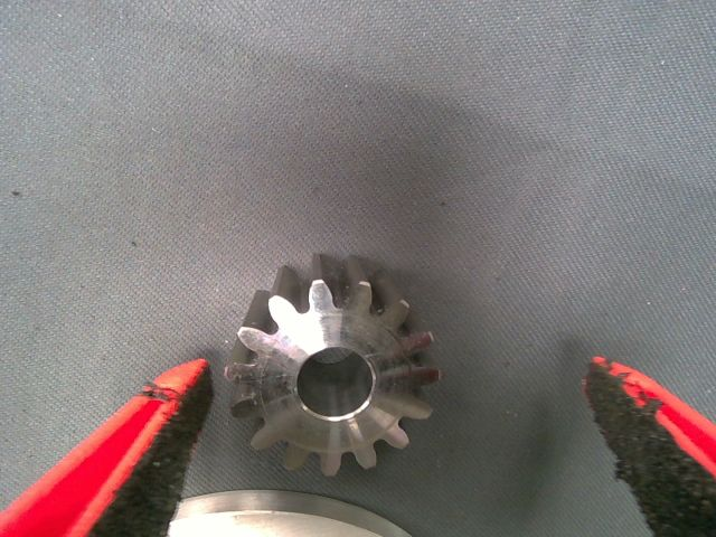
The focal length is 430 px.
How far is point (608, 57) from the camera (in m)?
0.095
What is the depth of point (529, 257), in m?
0.104
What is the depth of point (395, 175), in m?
0.096
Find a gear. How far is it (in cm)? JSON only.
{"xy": [324, 366], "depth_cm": 9.8}
